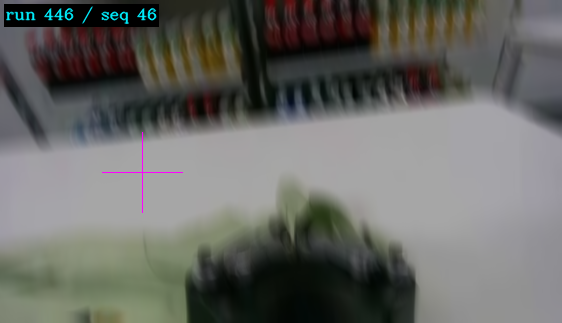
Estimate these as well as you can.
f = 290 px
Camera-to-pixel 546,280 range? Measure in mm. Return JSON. {"answer_mm": 217}
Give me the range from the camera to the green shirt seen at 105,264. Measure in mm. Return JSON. {"answer_mm": 277}
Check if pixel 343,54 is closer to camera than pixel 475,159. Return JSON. {"answer": false}
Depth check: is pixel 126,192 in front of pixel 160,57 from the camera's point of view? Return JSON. {"answer": true}
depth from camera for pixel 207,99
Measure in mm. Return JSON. {"answer_mm": 1322}
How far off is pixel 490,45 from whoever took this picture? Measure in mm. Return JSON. {"answer_mm": 1129}
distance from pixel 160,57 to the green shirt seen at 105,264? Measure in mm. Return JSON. {"answer_mm": 1112}
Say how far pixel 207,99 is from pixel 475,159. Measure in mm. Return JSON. {"answer_mm": 1165}
